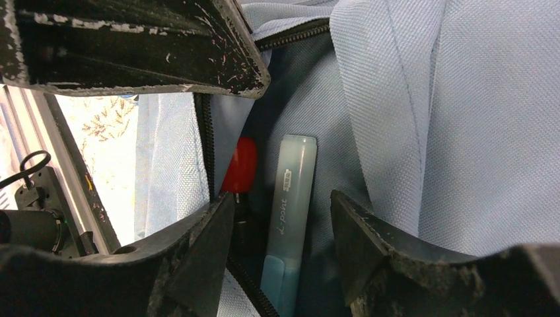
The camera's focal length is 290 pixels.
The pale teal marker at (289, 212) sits 166 mm from the camera.
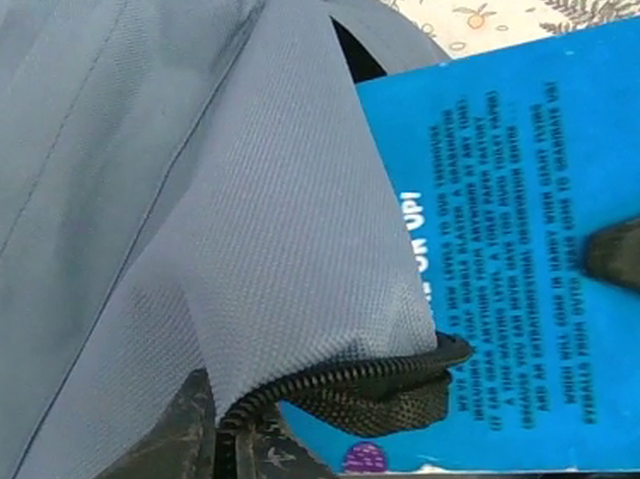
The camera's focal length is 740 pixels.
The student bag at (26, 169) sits 278 mm from the camera.
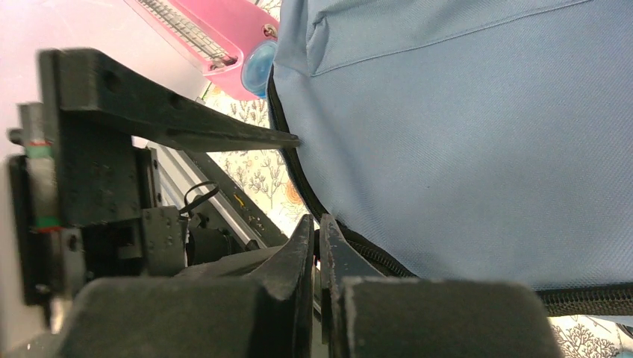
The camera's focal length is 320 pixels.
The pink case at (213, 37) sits 383 mm from the camera.
